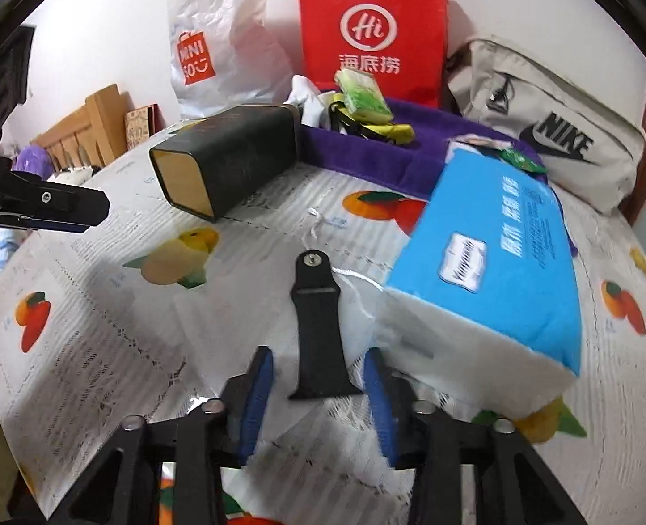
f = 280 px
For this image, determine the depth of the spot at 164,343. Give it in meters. approx. 0.131 meters
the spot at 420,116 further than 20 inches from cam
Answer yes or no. no
